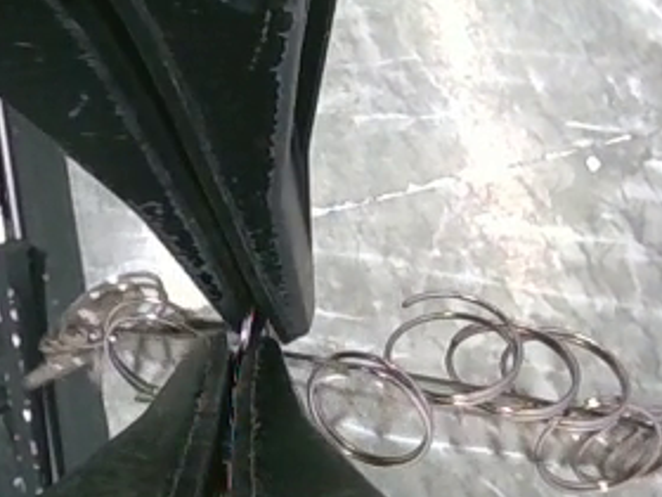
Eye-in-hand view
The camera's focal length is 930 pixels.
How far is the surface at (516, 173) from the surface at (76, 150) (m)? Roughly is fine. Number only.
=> 0.36
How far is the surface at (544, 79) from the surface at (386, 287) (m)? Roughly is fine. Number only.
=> 0.13
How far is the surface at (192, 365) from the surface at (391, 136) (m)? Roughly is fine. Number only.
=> 0.35
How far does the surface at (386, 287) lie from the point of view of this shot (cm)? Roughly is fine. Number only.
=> 45
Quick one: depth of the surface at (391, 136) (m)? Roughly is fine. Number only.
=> 0.46
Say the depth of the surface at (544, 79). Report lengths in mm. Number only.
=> 458
